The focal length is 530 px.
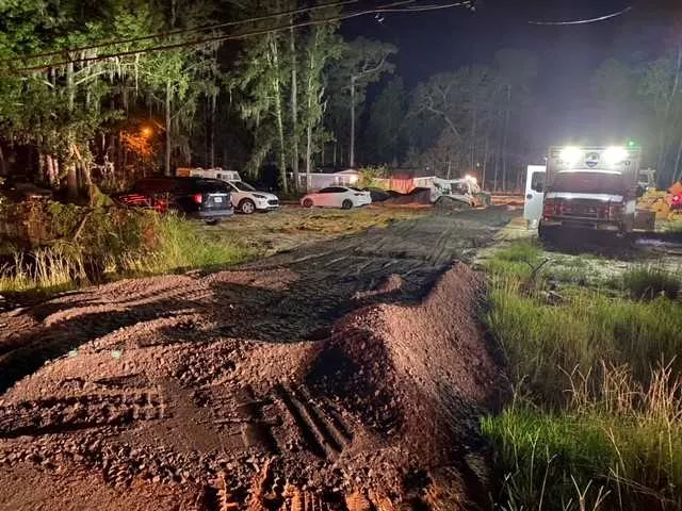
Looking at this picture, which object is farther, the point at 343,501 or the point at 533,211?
the point at 533,211

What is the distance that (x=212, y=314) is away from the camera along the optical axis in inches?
288

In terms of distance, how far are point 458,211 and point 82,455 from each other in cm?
2718

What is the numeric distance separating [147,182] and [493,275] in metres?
14.9

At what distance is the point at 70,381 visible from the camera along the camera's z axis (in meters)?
4.65

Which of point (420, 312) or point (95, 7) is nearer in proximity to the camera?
point (420, 312)

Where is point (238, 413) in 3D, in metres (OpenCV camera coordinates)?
(-0.85, 1.31, 4.35)

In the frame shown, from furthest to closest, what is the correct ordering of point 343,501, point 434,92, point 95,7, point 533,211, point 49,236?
point 434,92 > point 95,7 > point 533,211 > point 49,236 > point 343,501

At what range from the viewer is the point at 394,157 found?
214ft

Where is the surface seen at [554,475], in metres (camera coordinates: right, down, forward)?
(1.59, 1.63, 3.91)

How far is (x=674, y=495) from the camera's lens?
3.45 metres

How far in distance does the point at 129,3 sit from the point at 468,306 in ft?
71.3

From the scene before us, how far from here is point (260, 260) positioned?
40.2ft

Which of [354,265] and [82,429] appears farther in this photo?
[354,265]

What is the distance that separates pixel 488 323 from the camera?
7.69 meters

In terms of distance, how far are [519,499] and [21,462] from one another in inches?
131

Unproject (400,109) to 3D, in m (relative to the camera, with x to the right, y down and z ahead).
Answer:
(7.47, -18.52, 66.62)

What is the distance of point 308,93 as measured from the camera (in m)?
37.4

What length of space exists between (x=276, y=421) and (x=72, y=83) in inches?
892

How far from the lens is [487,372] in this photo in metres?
6.09

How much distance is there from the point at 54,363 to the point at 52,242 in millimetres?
6814

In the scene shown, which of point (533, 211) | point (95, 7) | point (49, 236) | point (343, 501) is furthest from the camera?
point (95, 7)

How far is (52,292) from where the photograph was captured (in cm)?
882
